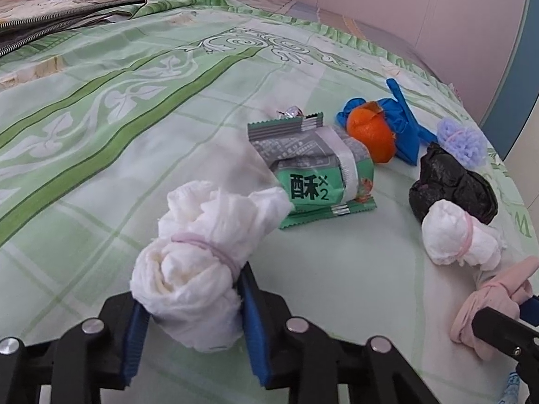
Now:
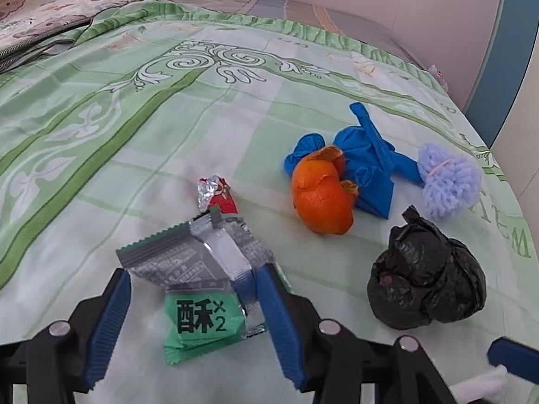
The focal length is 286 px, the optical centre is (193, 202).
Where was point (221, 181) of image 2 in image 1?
[299, 111]
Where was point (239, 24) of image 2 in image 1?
[280, 21]
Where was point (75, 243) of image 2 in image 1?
[180, 139]
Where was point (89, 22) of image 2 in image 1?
[144, 1]
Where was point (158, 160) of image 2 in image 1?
[240, 99]
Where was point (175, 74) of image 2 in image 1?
[237, 48]
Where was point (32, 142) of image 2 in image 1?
[119, 74]
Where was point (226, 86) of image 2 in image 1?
[281, 62]
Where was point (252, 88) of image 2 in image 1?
[302, 67]
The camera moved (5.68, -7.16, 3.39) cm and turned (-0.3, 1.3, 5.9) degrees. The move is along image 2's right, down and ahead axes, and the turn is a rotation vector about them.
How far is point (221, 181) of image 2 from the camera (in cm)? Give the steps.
Match in image 1: (299, 111)
Lens distortion: too large to triangulate
Depth by eye ≈ 18.6 cm
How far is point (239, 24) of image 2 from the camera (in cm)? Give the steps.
Match in image 1: (280, 21)
Lens distortion: too large to triangulate
Depth by eye ≈ 59.3 cm
